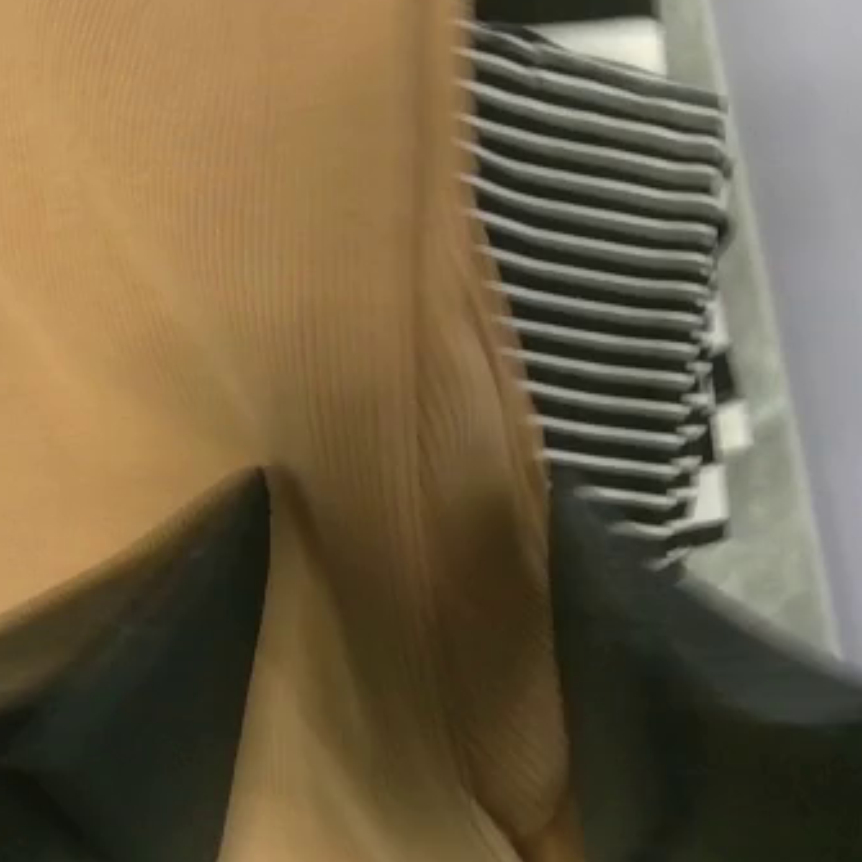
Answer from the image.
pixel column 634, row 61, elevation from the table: 18 millimeters
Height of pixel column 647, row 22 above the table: 18 millimeters
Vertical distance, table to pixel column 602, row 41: 17 millimeters
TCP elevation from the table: 172 millimeters
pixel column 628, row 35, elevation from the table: 18 millimeters
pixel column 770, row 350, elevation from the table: 0 millimeters
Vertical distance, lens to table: 313 millimeters
